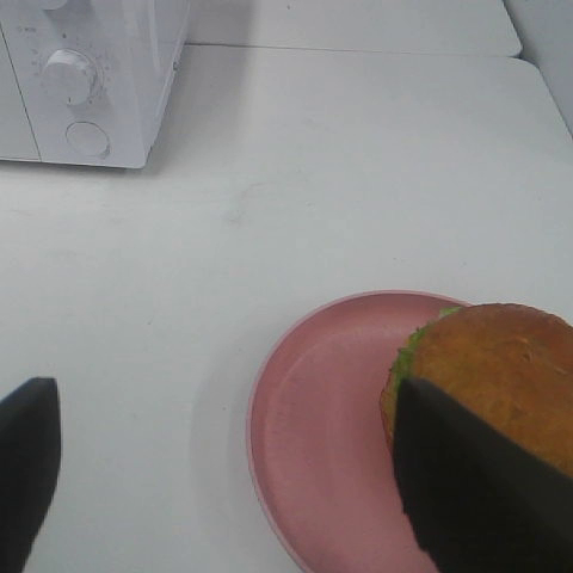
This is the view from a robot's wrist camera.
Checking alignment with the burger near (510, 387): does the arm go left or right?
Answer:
Right
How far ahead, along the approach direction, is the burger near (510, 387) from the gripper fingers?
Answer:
14.9 cm
